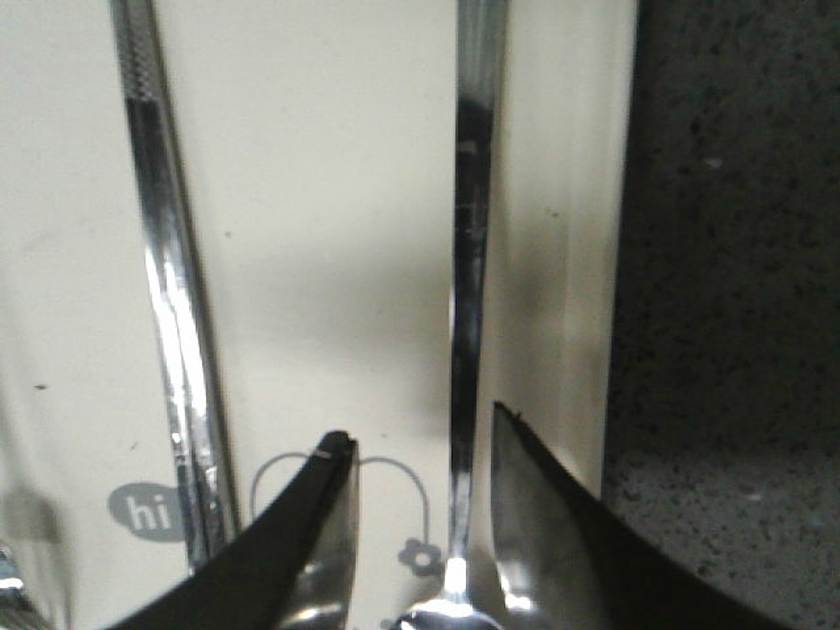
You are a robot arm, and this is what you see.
Measured from the fingertips, the spoon near column 450, row 610 is 3 inches away.
